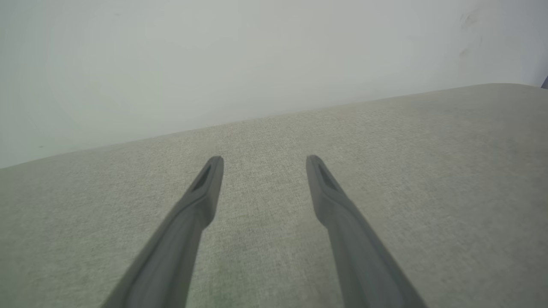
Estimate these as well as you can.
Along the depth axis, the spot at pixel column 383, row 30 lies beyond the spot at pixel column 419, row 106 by 168 mm.
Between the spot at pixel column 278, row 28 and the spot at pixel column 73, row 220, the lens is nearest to the spot at pixel column 73, row 220.
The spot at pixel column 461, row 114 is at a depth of 287 mm.
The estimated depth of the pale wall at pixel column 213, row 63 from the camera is 447 mm.
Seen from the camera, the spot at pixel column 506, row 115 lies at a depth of 276 mm.
